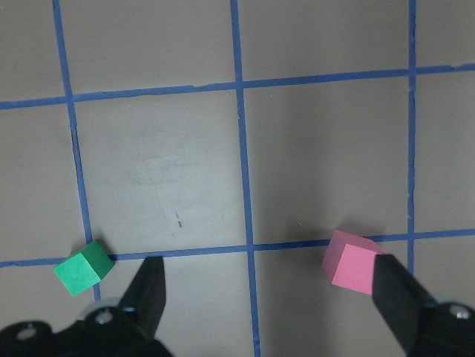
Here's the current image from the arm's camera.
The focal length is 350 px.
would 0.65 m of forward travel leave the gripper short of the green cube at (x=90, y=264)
No.

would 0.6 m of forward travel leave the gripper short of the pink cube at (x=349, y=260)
No.

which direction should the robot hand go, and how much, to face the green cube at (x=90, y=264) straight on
Left by 0.23 m, down by 0.14 m.

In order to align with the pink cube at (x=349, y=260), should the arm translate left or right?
Right.

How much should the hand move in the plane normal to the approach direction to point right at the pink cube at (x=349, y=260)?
Right by 0.12 m, down by 0.13 m.

